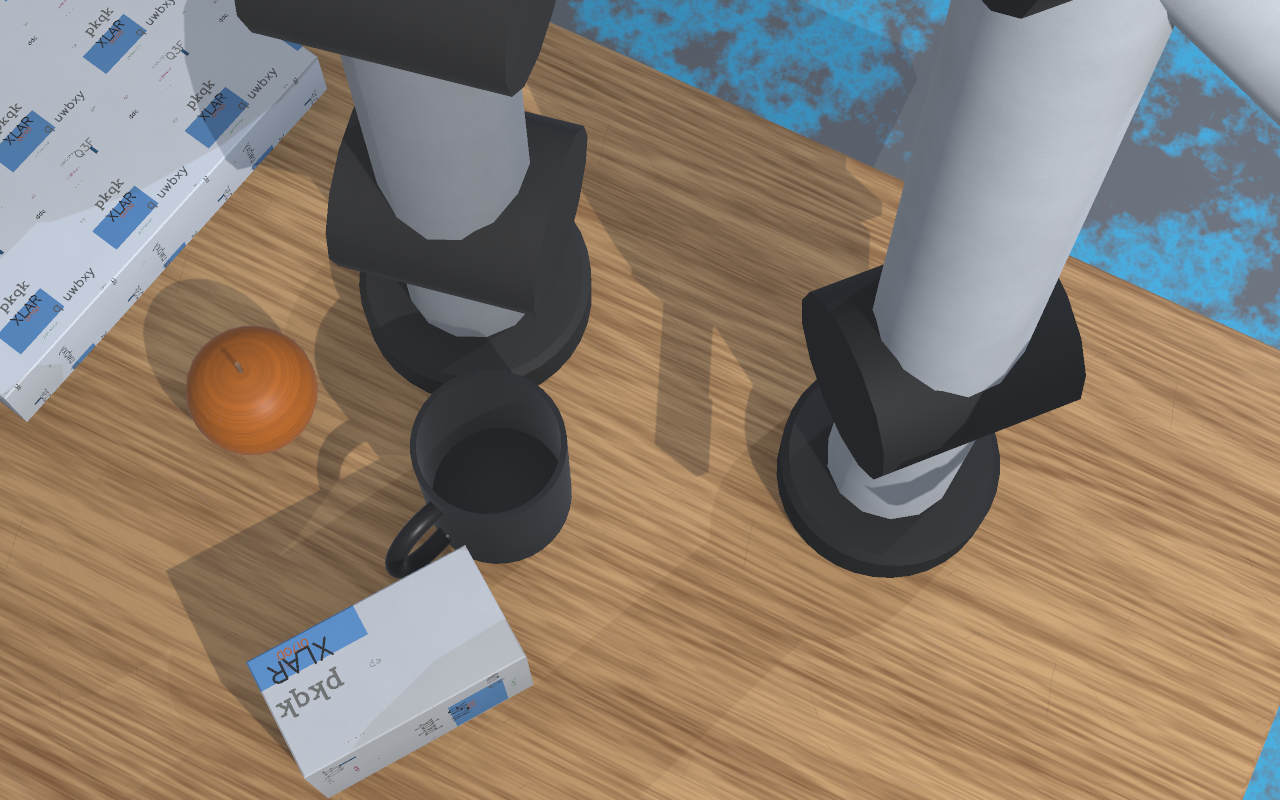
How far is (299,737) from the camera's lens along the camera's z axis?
90.8 centimetres

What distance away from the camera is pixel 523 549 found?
0.998m

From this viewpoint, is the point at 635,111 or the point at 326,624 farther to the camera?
the point at 635,111

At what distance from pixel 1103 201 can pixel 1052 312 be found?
1.024 metres

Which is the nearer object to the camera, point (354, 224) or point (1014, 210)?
point (1014, 210)

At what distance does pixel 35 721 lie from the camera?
3.240ft

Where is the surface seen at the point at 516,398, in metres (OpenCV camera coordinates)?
(-0.062, -0.001, 0.981)

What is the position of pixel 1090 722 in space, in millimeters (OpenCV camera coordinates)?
(230, 165, 992)

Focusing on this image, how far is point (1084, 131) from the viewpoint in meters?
0.598

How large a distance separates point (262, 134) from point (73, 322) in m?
0.147

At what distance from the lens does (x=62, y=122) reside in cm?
105.0

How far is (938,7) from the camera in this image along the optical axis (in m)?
1.851

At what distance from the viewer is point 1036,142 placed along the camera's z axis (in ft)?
1.978

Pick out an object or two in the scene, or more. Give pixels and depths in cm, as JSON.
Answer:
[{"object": "mug", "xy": [486, 470], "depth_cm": 102.7}]

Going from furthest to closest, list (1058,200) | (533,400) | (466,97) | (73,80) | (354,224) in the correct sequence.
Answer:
1. (73,80)
2. (533,400)
3. (354,224)
4. (466,97)
5. (1058,200)

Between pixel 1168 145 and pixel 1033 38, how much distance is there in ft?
4.320

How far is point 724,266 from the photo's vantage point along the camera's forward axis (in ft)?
3.508

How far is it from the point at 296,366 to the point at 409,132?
23.8 cm
